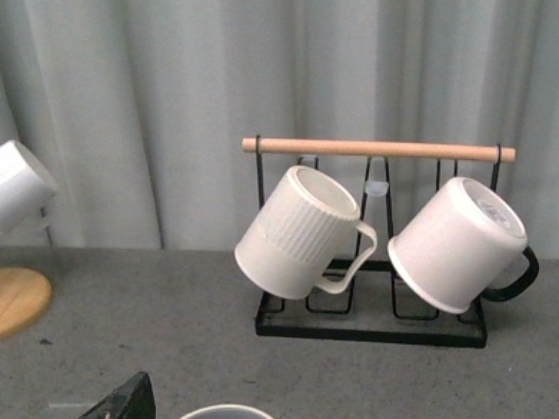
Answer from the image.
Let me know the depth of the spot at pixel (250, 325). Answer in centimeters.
About 57.3 centimeters.
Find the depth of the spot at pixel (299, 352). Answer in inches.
Close to 20.9 inches.
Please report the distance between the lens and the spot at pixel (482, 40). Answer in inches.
22.8 inches or so.
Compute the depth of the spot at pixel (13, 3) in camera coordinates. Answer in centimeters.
Somewhere near 62.0 centimeters.
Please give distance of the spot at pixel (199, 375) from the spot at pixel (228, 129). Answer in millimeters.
Somewhere around 269 millimeters.
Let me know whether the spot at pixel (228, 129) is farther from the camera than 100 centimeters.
no
